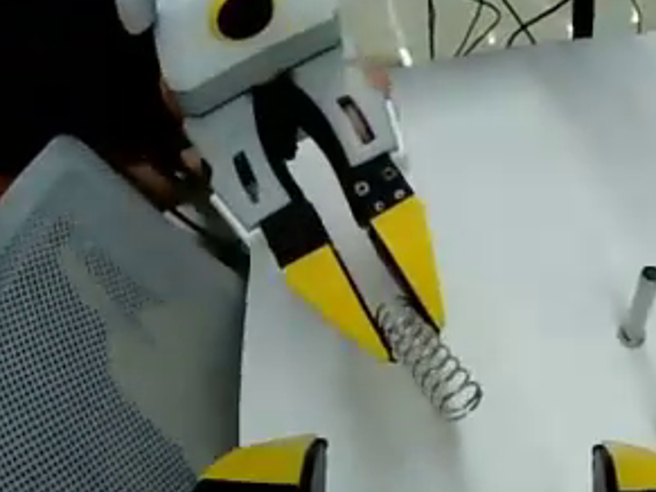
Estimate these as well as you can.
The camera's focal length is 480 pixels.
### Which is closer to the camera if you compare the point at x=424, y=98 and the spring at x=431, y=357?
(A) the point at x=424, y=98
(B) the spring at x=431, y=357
B

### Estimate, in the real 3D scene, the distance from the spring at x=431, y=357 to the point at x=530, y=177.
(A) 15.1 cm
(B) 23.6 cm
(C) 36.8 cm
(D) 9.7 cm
B

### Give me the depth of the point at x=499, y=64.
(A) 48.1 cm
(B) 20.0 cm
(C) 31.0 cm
A

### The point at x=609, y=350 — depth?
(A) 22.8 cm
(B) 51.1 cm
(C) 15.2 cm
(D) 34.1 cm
A

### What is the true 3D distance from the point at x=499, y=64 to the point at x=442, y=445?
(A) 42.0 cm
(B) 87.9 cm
A

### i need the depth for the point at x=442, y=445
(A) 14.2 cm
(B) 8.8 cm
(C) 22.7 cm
C

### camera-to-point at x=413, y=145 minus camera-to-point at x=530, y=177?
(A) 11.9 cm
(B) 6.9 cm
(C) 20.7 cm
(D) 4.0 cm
B

